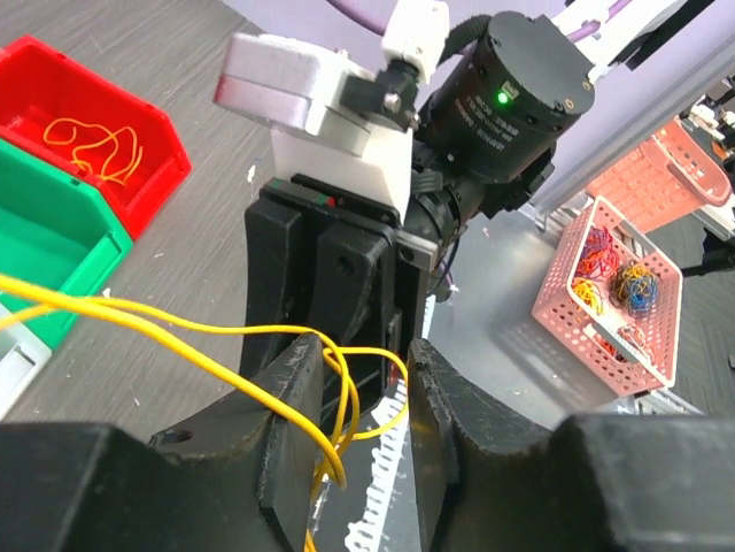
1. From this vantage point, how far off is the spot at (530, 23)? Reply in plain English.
Estimated at 21.2 cm.
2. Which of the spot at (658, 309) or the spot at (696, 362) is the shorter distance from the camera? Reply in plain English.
Closer: the spot at (658, 309)
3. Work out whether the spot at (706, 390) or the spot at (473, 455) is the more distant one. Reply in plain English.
The more distant is the spot at (706, 390).
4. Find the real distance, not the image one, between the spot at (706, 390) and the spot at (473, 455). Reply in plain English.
My estimate is 275.1 cm.
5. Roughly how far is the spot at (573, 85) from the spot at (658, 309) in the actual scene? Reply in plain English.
Around 76.9 cm, point to point.
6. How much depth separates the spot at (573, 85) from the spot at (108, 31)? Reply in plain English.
That's about 41.1 cm.
